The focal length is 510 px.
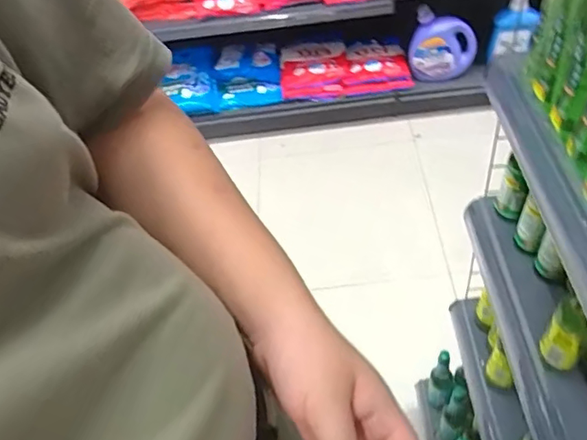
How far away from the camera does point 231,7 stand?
1.623 m

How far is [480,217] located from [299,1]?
115.9cm

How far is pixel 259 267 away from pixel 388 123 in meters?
1.640

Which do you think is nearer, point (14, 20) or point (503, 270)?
point (14, 20)

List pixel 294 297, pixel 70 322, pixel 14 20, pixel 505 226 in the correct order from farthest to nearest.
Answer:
pixel 505 226
pixel 294 297
pixel 14 20
pixel 70 322

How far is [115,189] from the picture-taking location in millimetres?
344

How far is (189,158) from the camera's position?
0.368m

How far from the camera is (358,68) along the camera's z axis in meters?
1.821

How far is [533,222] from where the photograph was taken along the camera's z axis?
23.22 inches

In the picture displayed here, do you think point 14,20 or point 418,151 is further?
point 418,151

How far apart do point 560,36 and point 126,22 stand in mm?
339

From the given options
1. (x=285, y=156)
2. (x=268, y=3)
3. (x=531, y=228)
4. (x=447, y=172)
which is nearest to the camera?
(x=531, y=228)

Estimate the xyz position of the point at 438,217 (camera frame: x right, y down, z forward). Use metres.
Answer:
(0.523, -0.009, 1.807)

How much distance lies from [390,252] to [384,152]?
375 mm

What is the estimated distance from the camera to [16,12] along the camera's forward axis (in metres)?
0.263

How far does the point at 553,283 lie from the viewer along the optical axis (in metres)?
0.601

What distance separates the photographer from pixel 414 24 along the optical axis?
5.529 feet

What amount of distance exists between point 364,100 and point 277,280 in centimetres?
160.0

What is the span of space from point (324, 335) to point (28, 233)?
18.6cm

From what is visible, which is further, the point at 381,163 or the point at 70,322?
the point at 381,163

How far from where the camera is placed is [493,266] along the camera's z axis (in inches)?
26.37

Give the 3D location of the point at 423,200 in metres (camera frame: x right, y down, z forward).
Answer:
(0.477, -0.074, 1.837)

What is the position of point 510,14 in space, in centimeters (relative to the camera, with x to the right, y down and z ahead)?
(74.4, -70.5, 164.0)
